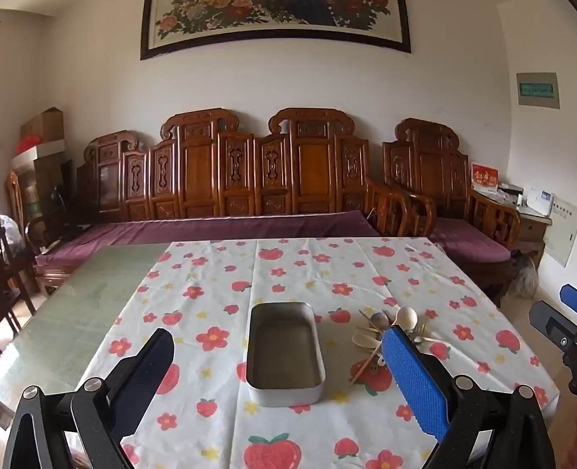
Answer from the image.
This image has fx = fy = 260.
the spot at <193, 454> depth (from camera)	9.8 inches.
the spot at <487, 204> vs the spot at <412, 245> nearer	The spot at <412, 245>.
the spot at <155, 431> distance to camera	10.7 inches.
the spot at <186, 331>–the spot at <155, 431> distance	9.7 inches.
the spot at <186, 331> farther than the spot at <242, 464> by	10.0 inches.
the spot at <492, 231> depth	49.2 inches.
